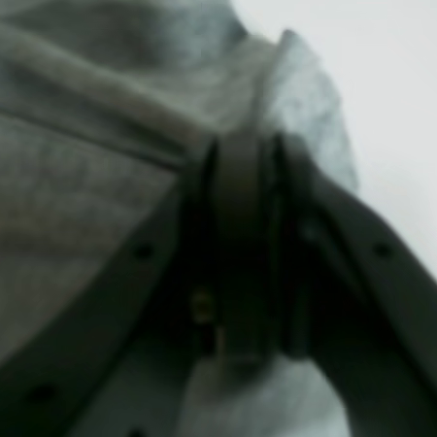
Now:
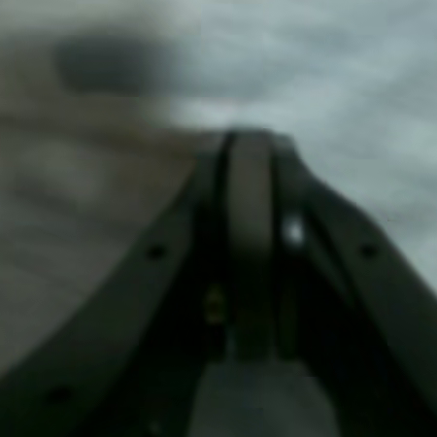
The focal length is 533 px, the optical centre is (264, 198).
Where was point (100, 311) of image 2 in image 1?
on the gripper
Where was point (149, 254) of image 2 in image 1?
on the gripper
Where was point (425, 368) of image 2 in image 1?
on the gripper
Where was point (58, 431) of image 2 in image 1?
on the gripper
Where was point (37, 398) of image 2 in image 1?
on the gripper
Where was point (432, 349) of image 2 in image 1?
on the gripper
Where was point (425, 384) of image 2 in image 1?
on the gripper
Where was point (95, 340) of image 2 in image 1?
on the gripper
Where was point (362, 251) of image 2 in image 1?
on the gripper
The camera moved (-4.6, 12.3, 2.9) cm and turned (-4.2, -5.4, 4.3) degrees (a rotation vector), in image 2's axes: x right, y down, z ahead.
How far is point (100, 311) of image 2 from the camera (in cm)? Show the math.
In image 1: it moves with the camera, so can't triangulate
Depth by eye ≈ 7.3 cm
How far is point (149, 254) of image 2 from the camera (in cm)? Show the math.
In image 1: it moves with the camera, so can't triangulate
Depth by eye ≈ 8.6 cm
